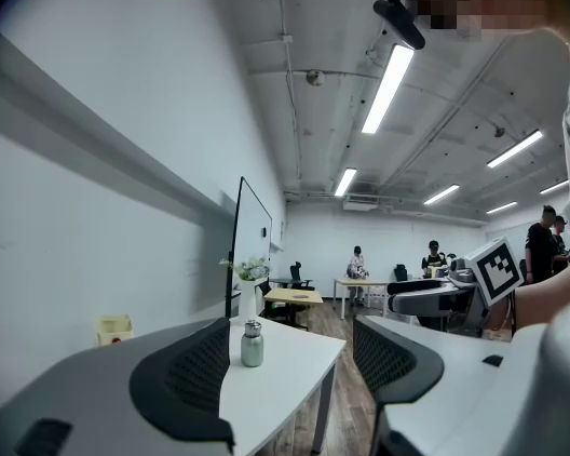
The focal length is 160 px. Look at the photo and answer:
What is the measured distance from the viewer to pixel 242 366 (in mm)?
411

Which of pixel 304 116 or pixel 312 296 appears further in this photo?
pixel 304 116

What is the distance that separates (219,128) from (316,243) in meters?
4.662

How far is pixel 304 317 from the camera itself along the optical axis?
11.204ft

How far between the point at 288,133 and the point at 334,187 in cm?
239.4

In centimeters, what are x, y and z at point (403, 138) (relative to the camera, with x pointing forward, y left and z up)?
(262.2, -237.0, 185.2)

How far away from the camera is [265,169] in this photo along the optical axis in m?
2.671

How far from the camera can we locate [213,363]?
0.062 metres

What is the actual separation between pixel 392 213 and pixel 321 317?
4.309 m

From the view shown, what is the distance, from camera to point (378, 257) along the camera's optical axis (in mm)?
4883

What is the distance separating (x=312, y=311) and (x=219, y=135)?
4.133 metres

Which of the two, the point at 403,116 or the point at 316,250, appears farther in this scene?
the point at 316,250

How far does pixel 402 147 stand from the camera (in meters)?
2.854

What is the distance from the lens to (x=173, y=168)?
0.729m

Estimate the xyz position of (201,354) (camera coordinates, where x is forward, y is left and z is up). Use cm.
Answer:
(5.5, 3.7, -5.5)

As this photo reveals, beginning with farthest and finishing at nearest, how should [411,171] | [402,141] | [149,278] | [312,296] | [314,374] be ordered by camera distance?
[411,171] > [402,141] > [312,296] > [149,278] > [314,374]

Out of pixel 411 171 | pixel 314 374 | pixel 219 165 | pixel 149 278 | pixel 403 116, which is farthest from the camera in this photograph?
pixel 411 171

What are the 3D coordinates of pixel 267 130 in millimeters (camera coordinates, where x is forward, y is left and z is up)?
(2640, 326, 1723)

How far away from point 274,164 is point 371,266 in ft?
14.110

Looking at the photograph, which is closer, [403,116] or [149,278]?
[149,278]

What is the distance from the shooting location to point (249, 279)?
0.805m

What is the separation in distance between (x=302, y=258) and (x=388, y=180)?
3.574m

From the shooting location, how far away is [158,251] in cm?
81.1
